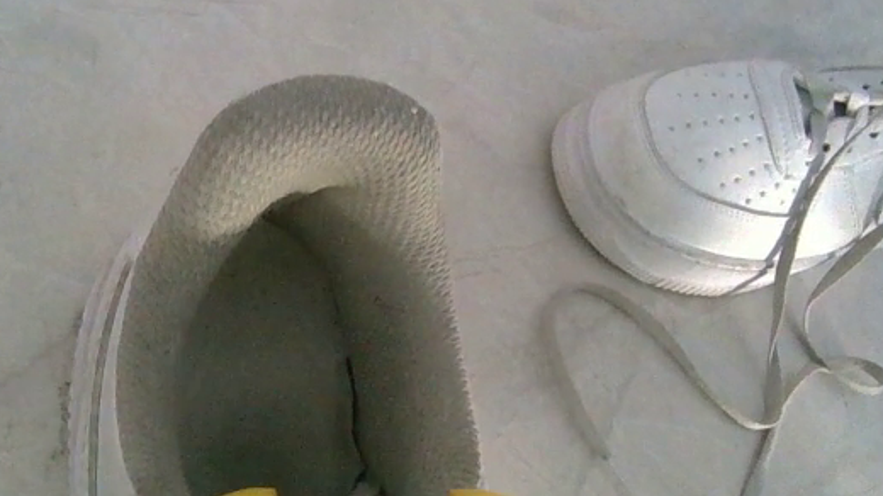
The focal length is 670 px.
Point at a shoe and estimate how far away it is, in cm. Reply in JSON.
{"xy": [683, 169], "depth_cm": 26.3}
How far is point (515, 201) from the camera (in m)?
0.286
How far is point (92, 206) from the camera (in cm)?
20.9
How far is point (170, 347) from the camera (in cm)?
12.1
